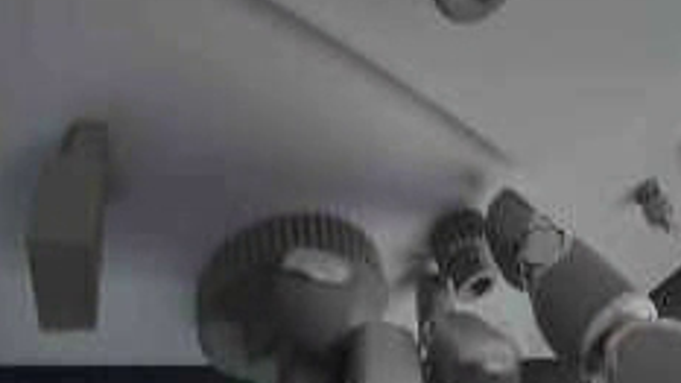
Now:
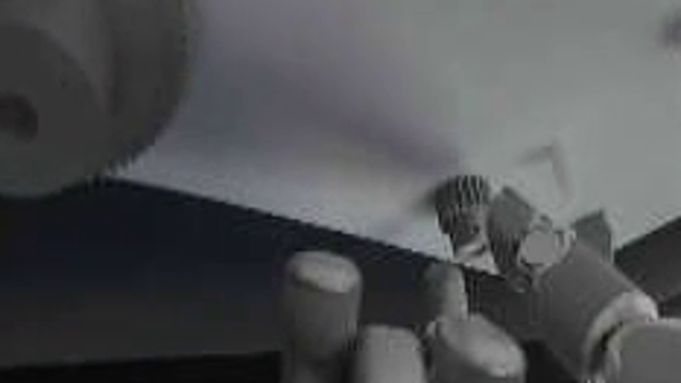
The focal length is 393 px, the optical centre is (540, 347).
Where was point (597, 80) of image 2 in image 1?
[586, 238]
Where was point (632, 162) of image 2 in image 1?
[619, 265]
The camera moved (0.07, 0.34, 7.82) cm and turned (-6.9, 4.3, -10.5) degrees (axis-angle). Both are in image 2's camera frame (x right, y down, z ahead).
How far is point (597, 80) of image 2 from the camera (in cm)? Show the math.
In image 1: (586, 238)
Lens distortion: too large to triangulate
Depth by eye ≈ 11.2 cm
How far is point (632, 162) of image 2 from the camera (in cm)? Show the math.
In image 1: (619, 265)
Lens distortion: too large to triangulate
Depth by eye ≈ 16.7 cm
